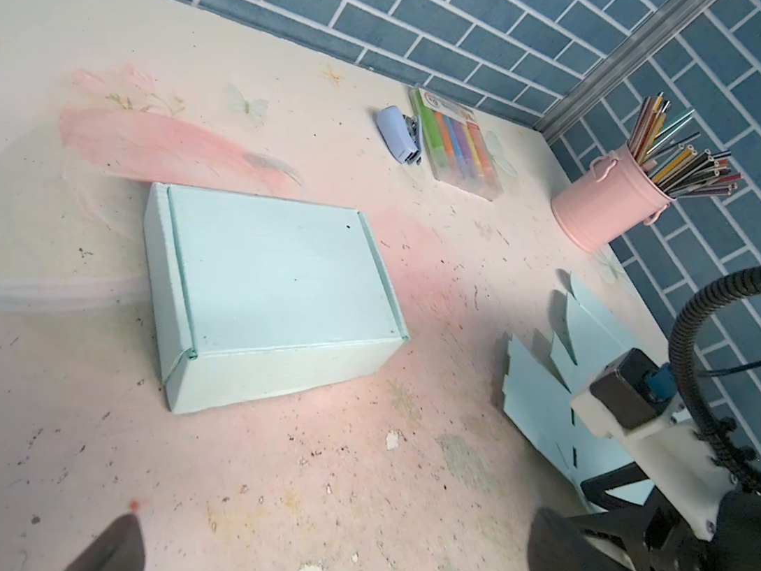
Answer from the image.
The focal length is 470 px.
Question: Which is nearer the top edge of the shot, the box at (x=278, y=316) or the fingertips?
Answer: The box at (x=278, y=316).

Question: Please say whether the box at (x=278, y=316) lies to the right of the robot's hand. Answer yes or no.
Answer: No.

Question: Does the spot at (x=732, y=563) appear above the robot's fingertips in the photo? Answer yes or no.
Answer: No.

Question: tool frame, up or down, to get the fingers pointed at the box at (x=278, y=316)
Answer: Down.

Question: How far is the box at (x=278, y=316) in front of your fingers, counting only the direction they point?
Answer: 16.8 cm.

